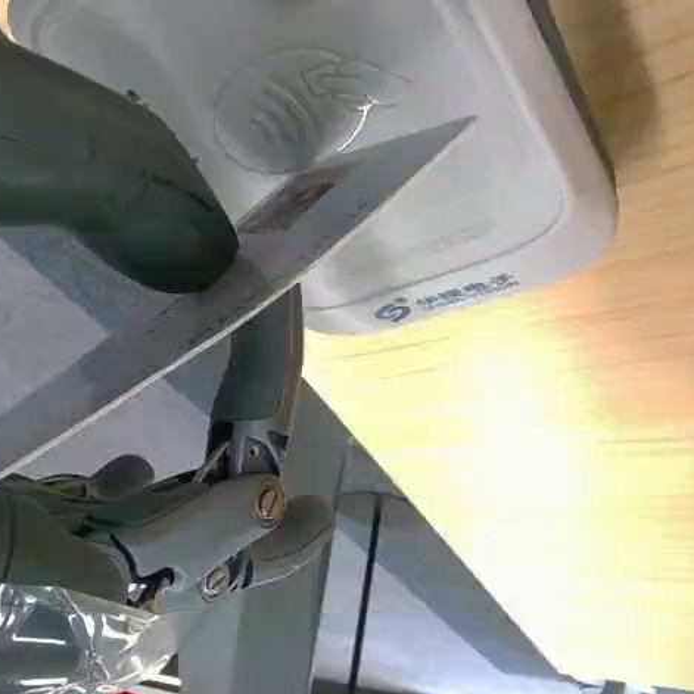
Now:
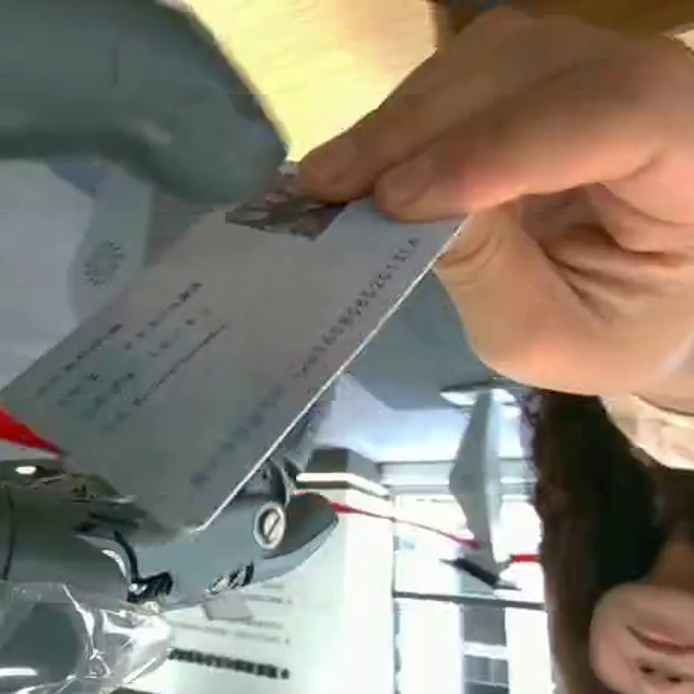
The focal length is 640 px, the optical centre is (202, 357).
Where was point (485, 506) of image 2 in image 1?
out of view
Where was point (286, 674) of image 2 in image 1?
out of view
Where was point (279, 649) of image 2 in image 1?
out of view
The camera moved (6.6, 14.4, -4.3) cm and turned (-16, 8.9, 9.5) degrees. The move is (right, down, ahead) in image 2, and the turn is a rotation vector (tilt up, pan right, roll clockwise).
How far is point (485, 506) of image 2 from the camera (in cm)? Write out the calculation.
Same point in image 1: out of view, so can't triangulate
Depth by eye: about 310.3 cm
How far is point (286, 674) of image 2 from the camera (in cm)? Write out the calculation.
Same point in image 1: out of view, so can't triangulate
Depth by eye: about 431.9 cm
